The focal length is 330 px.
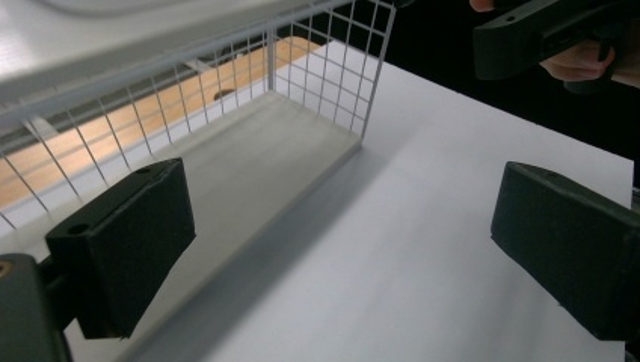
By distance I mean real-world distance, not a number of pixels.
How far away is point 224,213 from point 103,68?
191 millimetres

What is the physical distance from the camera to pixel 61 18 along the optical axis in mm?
130

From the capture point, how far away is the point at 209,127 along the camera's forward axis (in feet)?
1.26

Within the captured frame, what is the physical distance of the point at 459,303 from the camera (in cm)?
27.8

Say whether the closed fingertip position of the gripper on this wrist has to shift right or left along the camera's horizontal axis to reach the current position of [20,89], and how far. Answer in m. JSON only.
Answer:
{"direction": "left", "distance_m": 0.110}

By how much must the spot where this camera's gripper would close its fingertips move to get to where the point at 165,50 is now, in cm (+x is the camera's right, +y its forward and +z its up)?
(-7.8, 3.0, 6.4)

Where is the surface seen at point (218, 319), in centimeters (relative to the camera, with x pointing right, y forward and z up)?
(-7.7, 24.8, -10.6)

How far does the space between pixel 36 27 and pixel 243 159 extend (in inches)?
9.22

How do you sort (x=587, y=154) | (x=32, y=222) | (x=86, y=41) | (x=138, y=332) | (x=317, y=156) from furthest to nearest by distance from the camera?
(x=587, y=154), (x=317, y=156), (x=32, y=222), (x=138, y=332), (x=86, y=41)

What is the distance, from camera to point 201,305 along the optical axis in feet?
0.83

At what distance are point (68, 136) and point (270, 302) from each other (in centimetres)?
31.2

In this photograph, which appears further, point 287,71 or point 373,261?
point 287,71

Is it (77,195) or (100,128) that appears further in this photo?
(100,128)

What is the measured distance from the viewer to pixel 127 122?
0.41 m

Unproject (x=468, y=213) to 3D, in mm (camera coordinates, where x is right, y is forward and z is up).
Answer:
(161, 350, -36)

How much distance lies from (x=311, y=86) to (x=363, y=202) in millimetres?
233

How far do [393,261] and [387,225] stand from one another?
0.133ft

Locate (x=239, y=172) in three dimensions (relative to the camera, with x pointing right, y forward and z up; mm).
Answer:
(-82, 338, 8)

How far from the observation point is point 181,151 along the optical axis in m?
0.35

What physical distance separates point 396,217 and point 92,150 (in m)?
0.34

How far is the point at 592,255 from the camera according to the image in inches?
2.61

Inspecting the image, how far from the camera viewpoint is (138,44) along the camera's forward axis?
0.13 m

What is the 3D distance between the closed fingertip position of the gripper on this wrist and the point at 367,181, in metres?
0.26

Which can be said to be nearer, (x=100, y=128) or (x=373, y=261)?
(x=373, y=261)

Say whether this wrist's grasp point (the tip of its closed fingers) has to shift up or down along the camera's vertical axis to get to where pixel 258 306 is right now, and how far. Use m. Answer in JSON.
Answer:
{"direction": "down", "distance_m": 0.094}

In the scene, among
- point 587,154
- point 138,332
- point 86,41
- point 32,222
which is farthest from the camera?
point 587,154

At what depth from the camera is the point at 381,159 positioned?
0.40 metres
